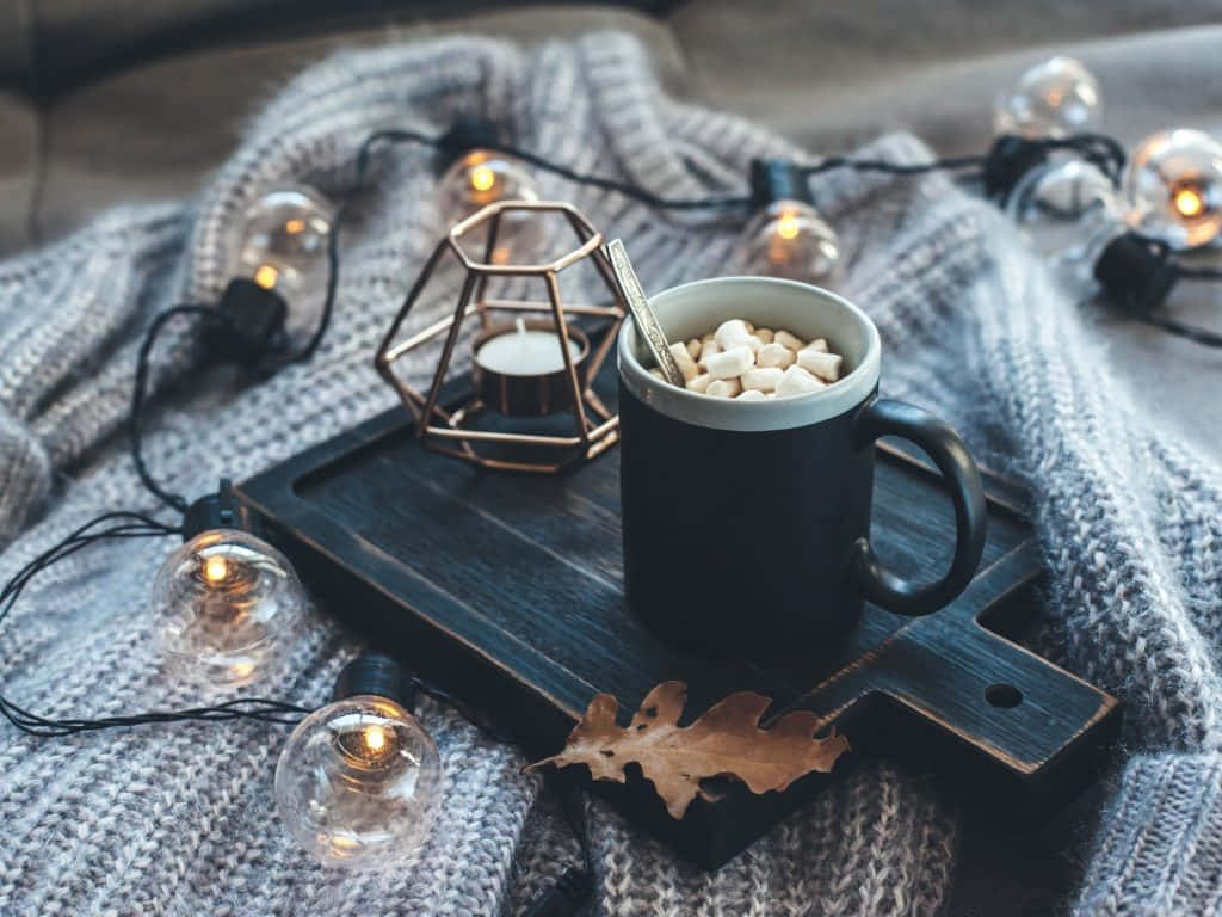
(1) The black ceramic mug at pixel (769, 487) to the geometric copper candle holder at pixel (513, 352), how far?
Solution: A straight line from the black ceramic mug at pixel (769, 487) to the geometric copper candle holder at pixel (513, 352) would be 17.8 centimeters long.
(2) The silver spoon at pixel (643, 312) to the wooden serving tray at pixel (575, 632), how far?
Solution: A straight line from the silver spoon at pixel (643, 312) to the wooden serving tray at pixel (575, 632) would be 11.4 centimeters long.
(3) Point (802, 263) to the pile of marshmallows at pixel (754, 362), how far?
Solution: A straight line from point (802, 263) to the pile of marshmallows at pixel (754, 362) would be 25.3 centimeters long.
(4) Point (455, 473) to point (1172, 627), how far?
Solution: A straight line from point (455, 473) to point (1172, 627) would be 27.2 centimeters long.
